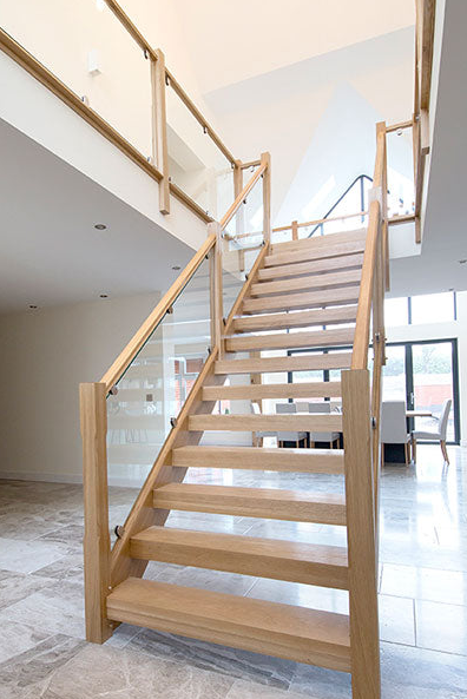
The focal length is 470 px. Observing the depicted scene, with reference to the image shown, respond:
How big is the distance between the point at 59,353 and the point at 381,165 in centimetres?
517

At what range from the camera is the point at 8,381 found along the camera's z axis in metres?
7.57

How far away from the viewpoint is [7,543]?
3.77 meters

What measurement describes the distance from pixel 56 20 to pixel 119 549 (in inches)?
195

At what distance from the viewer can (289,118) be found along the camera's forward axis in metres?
9.53

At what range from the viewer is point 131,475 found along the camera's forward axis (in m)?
2.55

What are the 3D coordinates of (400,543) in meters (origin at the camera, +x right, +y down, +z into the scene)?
(1.28, 1.55, 3.71)

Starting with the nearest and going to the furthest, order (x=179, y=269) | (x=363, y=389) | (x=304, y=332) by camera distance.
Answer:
(x=363, y=389)
(x=304, y=332)
(x=179, y=269)

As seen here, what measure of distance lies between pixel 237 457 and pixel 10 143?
2257 millimetres

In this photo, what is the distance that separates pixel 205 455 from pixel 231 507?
44 centimetres

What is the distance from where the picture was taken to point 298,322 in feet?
12.8

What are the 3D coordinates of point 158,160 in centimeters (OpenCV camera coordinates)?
(-70, -164, 435)

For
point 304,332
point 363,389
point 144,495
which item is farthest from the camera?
point 304,332

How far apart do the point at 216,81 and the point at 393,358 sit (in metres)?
6.96

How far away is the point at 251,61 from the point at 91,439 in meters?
8.50

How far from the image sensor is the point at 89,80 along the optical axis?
514cm

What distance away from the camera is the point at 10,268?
5.29 meters

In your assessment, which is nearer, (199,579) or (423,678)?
(423,678)

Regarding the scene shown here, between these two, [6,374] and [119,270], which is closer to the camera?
[119,270]

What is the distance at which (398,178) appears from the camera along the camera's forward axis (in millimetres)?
6758

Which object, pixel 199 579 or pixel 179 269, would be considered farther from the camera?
pixel 179 269

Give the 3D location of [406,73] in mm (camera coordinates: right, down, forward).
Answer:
(2832, -4564, 8861)

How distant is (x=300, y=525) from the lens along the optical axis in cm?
422
